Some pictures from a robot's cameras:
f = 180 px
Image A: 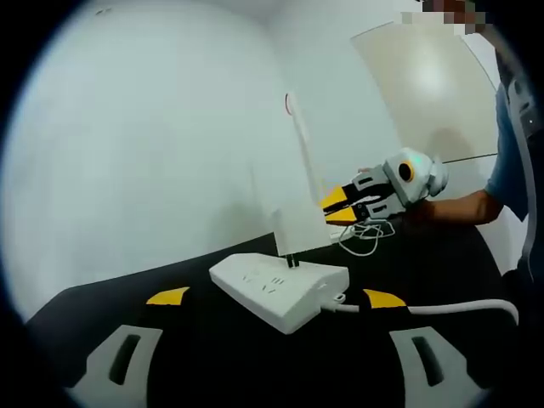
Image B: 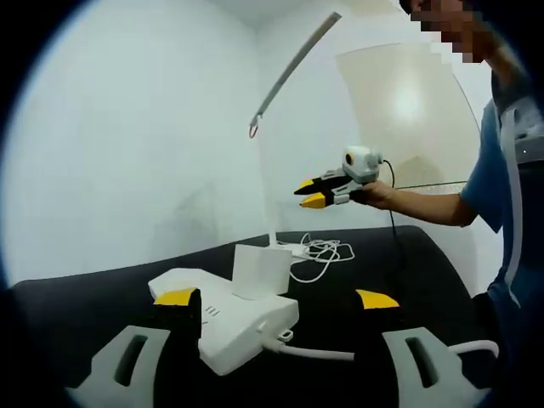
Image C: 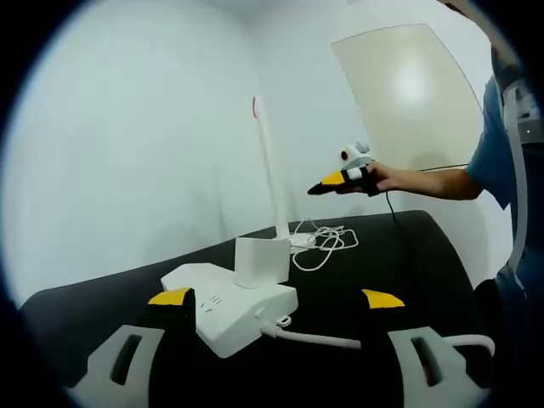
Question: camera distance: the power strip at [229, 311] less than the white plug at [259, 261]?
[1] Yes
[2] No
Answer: [1]

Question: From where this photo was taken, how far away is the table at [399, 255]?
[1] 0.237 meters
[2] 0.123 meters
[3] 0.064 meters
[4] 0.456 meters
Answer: [1]

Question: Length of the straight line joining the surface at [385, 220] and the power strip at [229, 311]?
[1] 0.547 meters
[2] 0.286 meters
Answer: [1]

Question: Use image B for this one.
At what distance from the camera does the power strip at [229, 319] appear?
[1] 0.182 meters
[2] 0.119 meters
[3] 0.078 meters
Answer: [2]

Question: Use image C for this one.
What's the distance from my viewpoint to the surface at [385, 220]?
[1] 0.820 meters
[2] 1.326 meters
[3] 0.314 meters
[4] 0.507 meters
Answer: [4]

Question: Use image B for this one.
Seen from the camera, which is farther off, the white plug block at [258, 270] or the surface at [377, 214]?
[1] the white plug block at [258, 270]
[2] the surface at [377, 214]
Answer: [2]

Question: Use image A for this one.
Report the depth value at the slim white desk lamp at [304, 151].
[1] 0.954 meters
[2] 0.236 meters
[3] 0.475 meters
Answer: [3]

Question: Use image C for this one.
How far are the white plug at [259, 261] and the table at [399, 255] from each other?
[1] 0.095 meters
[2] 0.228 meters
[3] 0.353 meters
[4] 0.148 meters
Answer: [2]

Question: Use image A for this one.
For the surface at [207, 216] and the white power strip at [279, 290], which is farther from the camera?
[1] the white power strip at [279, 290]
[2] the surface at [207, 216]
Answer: [2]

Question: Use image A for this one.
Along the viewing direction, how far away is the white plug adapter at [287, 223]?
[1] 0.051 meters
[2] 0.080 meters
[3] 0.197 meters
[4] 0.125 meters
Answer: [3]

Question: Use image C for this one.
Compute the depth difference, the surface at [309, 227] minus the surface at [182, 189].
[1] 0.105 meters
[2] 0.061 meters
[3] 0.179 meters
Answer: [1]

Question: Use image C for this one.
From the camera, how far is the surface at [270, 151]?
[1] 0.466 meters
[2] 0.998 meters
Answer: [1]

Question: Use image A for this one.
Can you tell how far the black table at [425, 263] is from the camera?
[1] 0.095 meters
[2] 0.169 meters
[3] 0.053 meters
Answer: [2]

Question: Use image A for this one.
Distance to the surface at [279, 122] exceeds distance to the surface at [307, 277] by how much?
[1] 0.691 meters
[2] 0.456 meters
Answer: [1]

